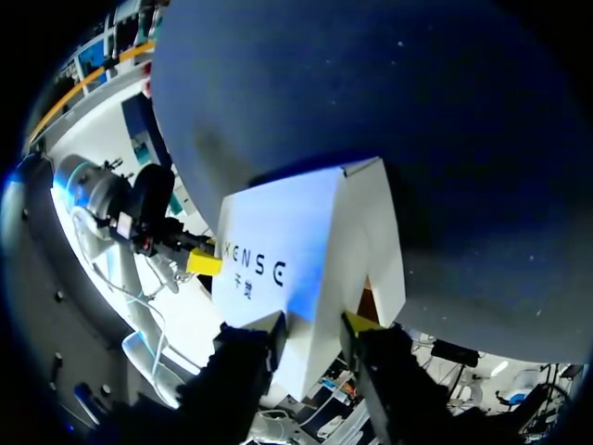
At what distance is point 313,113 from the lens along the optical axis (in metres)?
0.12

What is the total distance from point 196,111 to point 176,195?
258.7 centimetres

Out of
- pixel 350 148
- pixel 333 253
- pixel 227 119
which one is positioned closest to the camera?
pixel 333 253

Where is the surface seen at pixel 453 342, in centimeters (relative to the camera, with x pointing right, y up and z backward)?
(16.7, -12.2, -15.4)

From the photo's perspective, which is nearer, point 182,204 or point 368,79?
point 368,79

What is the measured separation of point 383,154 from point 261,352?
0.13 m

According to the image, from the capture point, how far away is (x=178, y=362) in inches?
97.39

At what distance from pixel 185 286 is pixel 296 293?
11.087ft

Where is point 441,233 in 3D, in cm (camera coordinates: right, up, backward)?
(8.8, 0.3, -10.8)

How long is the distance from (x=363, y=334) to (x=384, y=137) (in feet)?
0.36

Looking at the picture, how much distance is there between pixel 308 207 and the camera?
10.4 cm

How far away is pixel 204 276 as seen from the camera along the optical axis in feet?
5.63

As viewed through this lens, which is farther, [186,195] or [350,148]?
[186,195]

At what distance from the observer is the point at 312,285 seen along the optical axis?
99 millimetres

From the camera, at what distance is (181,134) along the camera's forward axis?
0.34 metres

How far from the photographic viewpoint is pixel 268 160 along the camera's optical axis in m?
0.19

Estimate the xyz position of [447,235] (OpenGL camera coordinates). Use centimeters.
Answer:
(9.2, 0.2, -10.6)

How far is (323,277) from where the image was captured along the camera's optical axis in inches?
3.77

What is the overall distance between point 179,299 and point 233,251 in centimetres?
336.4

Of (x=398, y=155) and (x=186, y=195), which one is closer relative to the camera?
(x=398, y=155)

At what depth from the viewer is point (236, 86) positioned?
145 millimetres

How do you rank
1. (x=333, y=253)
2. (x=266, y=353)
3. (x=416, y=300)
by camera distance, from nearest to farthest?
(x=266, y=353) < (x=333, y=253) < (x=416, y=300)

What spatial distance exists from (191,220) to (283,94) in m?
3.18
